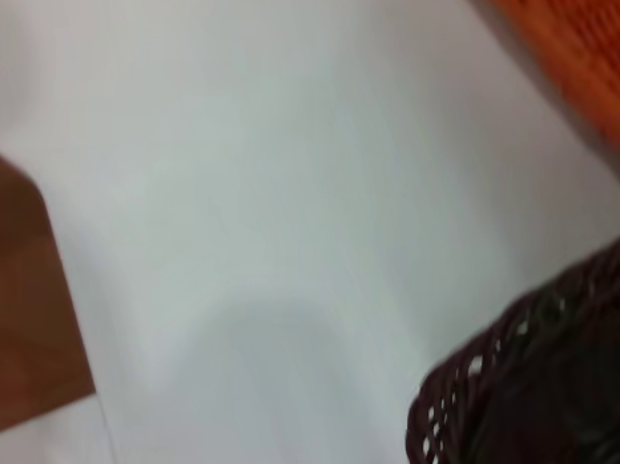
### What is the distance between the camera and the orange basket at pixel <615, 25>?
389 mm

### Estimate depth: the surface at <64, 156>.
411 mm

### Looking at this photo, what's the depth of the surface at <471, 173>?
381 mm

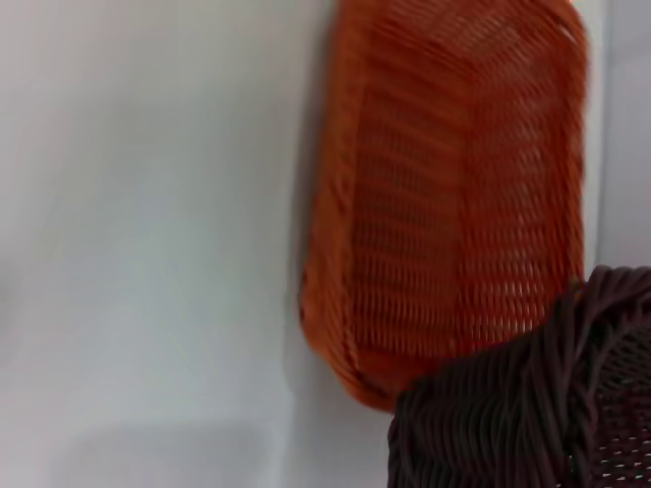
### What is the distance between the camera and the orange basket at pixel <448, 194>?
470 mm

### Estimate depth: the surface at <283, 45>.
393 mm

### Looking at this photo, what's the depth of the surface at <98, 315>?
316 mm

